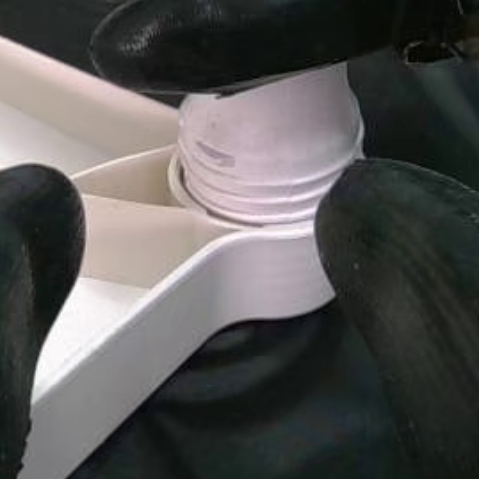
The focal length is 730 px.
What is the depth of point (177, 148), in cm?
19.3
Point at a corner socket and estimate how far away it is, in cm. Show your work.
Position in the image: (269, 177)
Endpoints: (170, 175), (361, 134)
Apparent size = sqrt((361 - 170)^2 + (175 - 134)^2) = 195 px
Physical size ≈ 5.0 cm
Distance from the camera = focal length * physical size / apparent size = 730 * 5.0 / 195 = 18.7 cm
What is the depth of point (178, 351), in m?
0.180
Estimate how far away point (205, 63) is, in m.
0.124
